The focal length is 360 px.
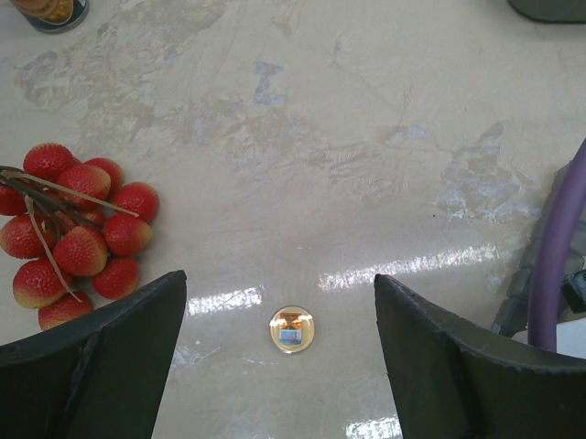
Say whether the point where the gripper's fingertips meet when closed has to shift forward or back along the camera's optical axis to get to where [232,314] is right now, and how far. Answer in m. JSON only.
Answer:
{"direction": "forward", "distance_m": 0.163}

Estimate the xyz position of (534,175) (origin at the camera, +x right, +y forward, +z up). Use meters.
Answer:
(0.226, 0.339, 0.045)

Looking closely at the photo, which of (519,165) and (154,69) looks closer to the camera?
(519,165)

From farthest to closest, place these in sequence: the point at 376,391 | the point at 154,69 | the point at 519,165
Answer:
the point at 154,69 > the point at 519,165 > the point at 376,391

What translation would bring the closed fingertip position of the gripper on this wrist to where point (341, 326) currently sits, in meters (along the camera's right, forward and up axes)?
(0.044, 0.157, -0.064)

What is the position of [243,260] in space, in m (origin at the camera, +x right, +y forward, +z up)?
(-0.051, 0.325, -0.034)

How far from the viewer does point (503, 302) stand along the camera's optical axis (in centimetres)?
29.9

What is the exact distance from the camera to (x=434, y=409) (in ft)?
0.281

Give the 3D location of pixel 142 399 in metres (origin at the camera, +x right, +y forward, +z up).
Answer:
(-0.047, 0.105, -0.053)

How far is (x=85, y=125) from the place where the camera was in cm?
37.6

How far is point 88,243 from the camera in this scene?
27.0 cm

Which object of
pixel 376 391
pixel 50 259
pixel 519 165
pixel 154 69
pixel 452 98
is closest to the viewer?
pixel 50 259

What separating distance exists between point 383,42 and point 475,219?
219 millimetres

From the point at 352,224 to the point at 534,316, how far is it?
230mm

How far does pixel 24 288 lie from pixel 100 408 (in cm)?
23.5

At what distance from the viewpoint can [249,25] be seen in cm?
40.8

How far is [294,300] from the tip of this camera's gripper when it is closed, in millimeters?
170

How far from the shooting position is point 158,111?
1.238 feet

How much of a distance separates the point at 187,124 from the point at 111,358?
1.056 feet

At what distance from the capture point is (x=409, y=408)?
0.103m

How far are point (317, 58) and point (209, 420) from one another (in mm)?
367

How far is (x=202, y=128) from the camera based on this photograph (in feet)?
1.210

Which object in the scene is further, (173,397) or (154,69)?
(154,69)

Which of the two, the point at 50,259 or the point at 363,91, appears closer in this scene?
the point at 50,259

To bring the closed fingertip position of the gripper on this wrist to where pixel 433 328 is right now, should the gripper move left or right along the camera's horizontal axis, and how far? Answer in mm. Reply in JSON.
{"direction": "right", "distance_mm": 42}

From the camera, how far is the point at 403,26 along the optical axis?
1.306 ft

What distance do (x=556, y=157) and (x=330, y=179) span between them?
8.70 inches
